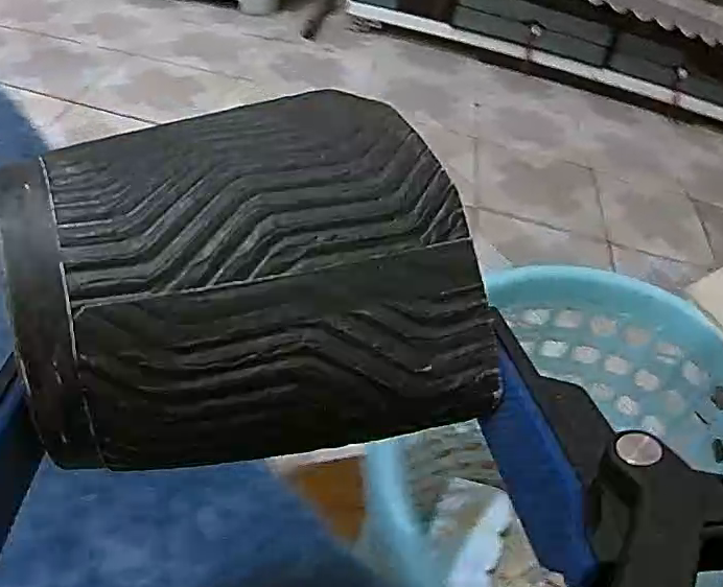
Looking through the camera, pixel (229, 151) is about 0.10 meters away.
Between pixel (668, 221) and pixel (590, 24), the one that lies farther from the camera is pixel (590, 24).
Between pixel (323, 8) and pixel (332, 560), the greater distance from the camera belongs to pixel (323, 8).
